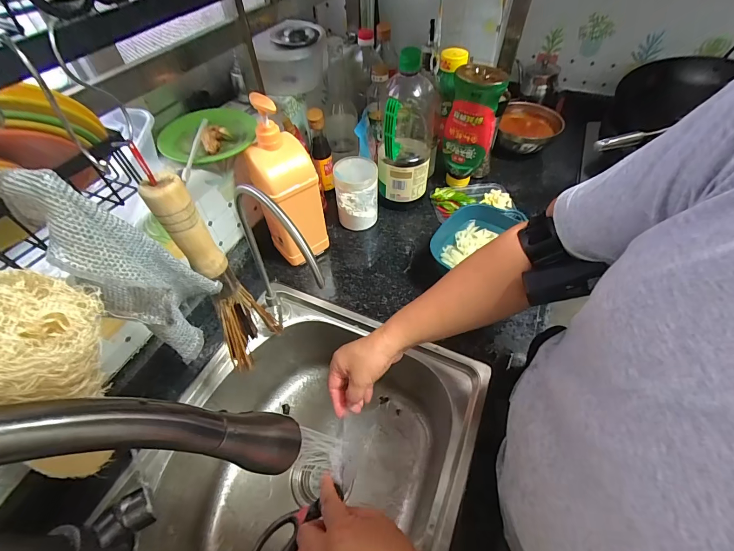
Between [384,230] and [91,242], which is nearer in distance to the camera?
[91,242]

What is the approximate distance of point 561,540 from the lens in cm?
22.6

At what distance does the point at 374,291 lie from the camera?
61.3 centimetres

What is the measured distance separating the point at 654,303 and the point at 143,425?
298mm

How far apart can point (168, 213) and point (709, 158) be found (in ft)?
1.15

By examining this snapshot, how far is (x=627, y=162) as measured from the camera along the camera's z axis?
10.85 inches

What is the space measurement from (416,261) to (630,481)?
0.50 metres

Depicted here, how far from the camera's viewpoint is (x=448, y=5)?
25.87 inches

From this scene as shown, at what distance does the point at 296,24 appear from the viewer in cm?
58.7

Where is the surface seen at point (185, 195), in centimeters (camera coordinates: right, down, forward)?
(-13.3, -5.9, 24.9)

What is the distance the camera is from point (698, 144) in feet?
0.69

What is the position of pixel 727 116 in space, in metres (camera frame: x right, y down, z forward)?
(0.210, -0.092, 0.197)

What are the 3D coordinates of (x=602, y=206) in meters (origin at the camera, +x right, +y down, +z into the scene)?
(0.193, -0.056, 0.277)

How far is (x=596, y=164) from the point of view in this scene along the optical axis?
0.83m

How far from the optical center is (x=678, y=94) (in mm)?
698

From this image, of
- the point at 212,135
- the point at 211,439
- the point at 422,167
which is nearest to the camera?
the point at 211,439

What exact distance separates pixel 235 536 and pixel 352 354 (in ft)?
1.33

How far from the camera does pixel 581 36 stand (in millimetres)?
864

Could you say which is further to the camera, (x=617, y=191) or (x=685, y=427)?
(x=617, y=191)

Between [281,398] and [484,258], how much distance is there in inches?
20.15

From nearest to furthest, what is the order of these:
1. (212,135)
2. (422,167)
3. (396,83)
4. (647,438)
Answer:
(647,438) → (212,135) → (396,83) → (422,167)

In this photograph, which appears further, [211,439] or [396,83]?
[396,83]

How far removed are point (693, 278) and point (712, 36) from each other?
1.02 metres
